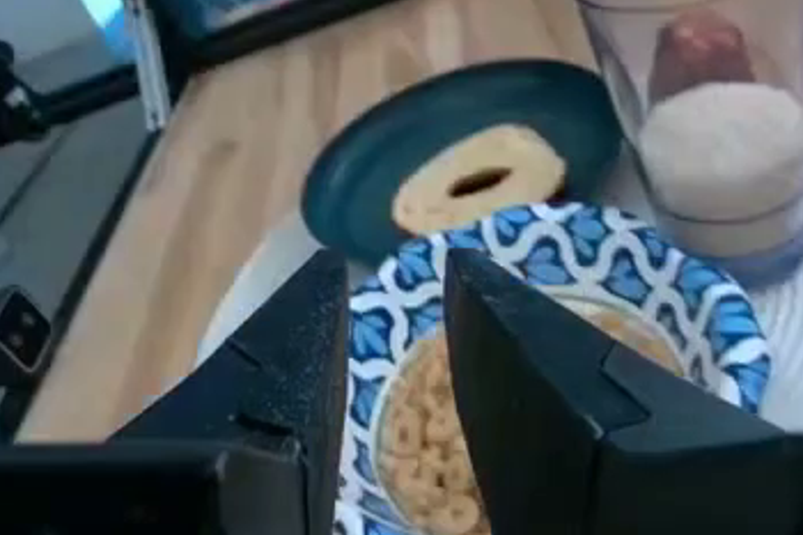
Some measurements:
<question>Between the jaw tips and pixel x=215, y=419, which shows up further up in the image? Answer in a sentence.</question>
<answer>In the image, the jaw tips appear further up.</answer>
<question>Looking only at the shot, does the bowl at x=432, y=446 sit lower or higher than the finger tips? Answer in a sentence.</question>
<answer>The bowl at x=432, y=446 is lower in the shot.</answer>
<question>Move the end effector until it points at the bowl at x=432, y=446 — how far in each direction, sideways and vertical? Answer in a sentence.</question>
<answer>Relative to where the gripper currently aims, the bowl at x=432, y=446 lies 0.9 inches right and 6.1 inches down.</answer>
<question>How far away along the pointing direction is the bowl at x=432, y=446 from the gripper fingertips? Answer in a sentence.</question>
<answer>The approach-axis offset between the TCP and the bowl at x=432, y=446 is 5.8 inches.</answer>
